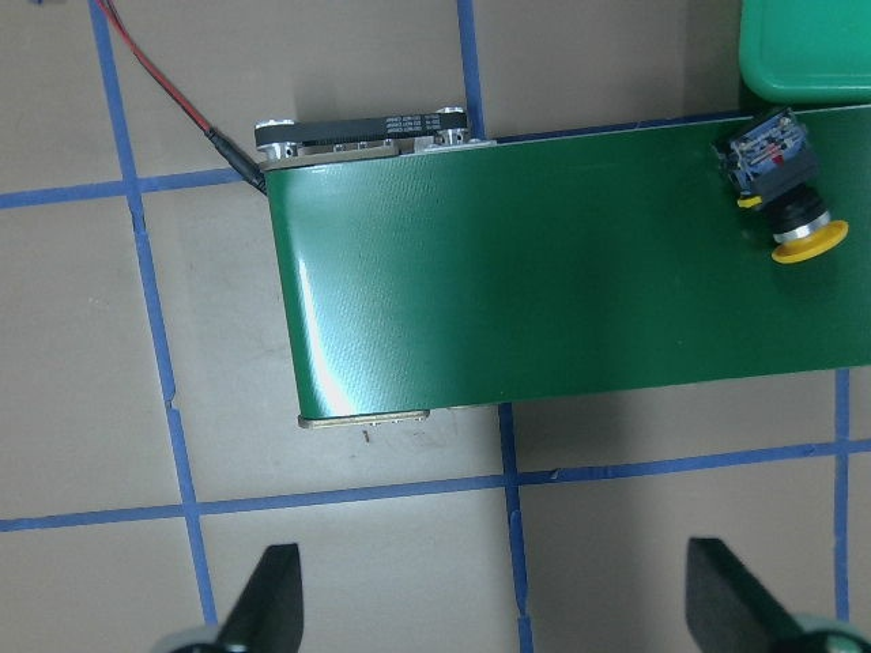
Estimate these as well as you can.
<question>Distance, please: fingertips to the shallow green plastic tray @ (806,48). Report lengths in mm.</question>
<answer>Something like 409 mm.</answer>
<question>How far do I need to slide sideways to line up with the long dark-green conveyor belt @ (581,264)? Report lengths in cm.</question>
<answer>I'd say 6.8 cm to the right.</answer>
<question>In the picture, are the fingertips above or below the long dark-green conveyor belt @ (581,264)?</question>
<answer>In the picture, the fingertips are below the long dark-green conveyor belt @ (581,264).</answer>
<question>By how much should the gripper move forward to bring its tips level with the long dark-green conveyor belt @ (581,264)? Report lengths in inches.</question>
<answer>Estimated 8.4 in.</answer>
